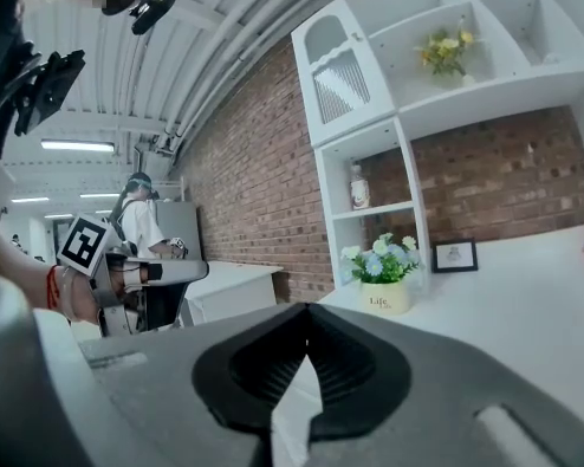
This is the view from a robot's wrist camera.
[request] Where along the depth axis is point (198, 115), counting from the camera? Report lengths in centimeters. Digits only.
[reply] 178.1
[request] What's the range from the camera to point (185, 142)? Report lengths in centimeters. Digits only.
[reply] 253.0
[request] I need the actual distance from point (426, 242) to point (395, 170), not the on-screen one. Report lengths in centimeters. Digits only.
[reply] 38.3
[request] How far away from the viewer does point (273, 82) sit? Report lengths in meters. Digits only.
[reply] 1.102
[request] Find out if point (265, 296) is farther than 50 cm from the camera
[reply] Yep
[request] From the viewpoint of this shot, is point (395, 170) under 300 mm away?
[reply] Nope
